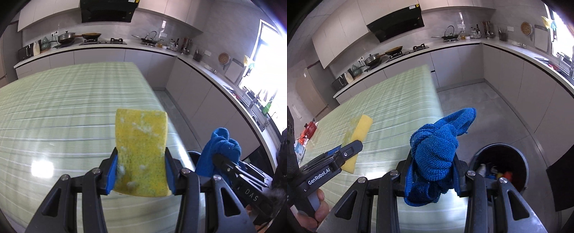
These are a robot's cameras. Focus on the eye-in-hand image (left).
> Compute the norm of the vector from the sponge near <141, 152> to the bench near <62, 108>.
25.9cm
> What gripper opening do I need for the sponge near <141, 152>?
4.8cm
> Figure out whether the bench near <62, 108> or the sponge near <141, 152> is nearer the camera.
The sponge
